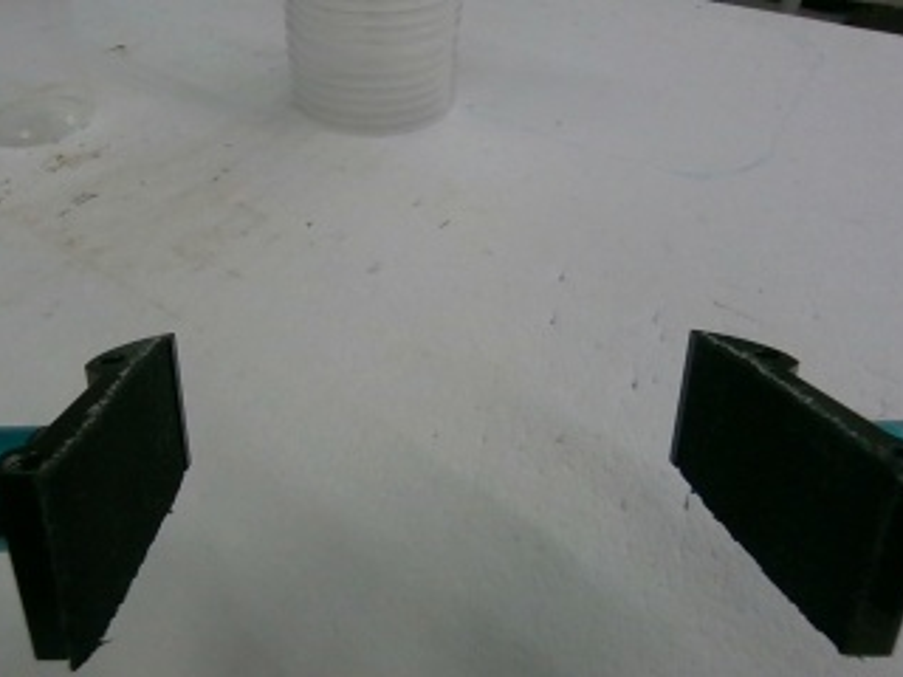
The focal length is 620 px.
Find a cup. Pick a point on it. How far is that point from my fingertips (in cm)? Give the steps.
Where the fingertips would meet: pixel (411, 373), depth ≈ 11.2 cm
Cup: pixel (371, 46), depth ≈ 22.0 cm
Forward = object depth - fingertip depth = 22.0 - 11.2 = 10.8 cm
Right of the fingertips ≈ -0.6 cm
Down from the fingertips ≈ -11.2 cm
Total distance = √(forward² + right² + down²) = √(10.8² + (-0.6)² + (-11.2)²) = 15.6 cm
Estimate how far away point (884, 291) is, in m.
0.17
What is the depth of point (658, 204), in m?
0.21
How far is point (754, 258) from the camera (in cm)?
18.6
